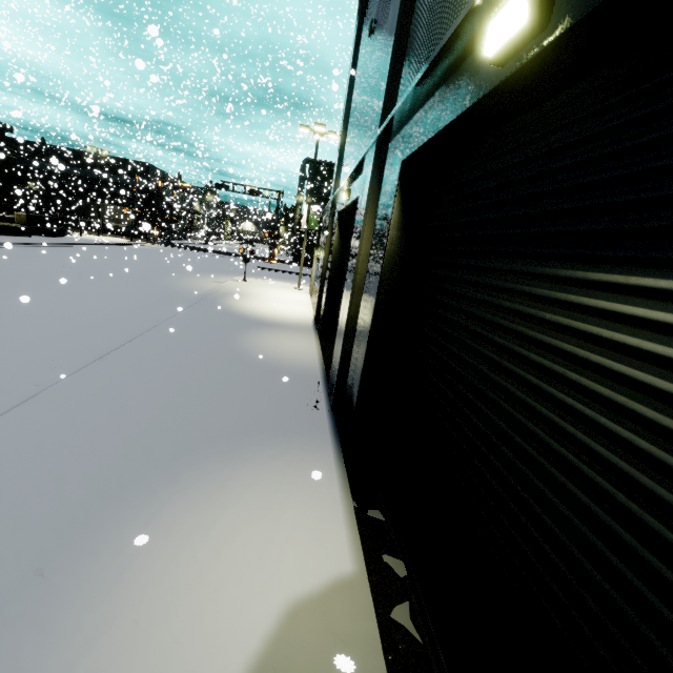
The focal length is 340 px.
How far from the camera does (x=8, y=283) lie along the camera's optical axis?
13.4 metres

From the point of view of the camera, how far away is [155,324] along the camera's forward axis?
10.2 metres

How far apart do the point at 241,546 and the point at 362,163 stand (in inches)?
271

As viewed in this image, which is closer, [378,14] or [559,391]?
[559,391]

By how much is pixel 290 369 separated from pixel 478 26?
7.07 m

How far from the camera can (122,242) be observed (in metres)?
38.2

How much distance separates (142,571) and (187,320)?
367 inches

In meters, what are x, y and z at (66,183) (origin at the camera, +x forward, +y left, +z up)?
(47.94, 38.42, 21.80)

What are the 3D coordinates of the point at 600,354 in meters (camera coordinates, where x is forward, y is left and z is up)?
(1.72, -1.35, -0.09)

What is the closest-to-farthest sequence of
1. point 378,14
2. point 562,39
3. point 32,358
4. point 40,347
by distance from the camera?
point 562,39 → point 32,358 → point 40,347 → point 378,14

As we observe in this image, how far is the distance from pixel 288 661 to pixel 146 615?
119cm

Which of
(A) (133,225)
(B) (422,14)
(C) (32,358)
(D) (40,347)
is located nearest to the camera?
(B) (422,14)

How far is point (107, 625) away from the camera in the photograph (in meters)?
2.61

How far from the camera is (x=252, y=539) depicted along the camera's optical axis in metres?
3.53

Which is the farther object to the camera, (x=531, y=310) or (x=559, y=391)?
(x=531, y=310)

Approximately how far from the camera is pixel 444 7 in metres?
3.70

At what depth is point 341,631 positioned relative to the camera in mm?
2818

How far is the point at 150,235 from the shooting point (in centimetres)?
5400

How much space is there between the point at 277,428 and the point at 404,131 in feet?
16.2

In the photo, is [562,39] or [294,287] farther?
[294,287]

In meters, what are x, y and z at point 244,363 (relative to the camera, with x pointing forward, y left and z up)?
(8.36, 2.29, -0.67)

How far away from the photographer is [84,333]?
9.34 metres

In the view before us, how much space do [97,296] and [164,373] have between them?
30.8 ft
